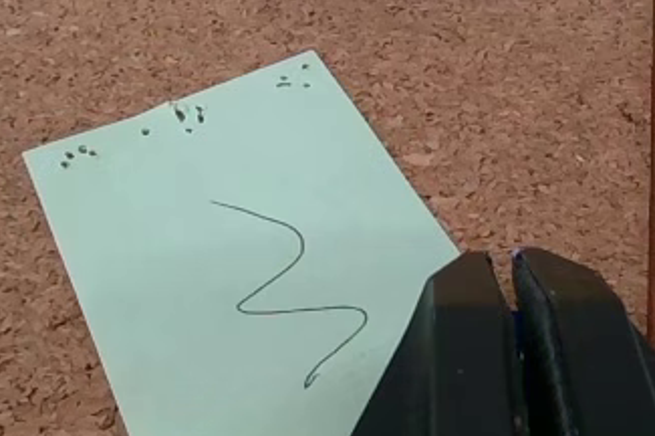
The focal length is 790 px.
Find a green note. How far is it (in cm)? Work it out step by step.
Location: (246, 245)
Edge pixels: (110, 380), (455, 249)
Span in the image = √((455 − 110)² + (380 − 249)²) = 369 px
True span ≈ 5.2 cm
Depth = focal length × true span ÷ span in the image = 790 × 5.2 ÷ 369 = 11.1 cm
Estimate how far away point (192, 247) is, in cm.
11.8
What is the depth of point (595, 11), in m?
0.153
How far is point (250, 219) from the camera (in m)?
0.121
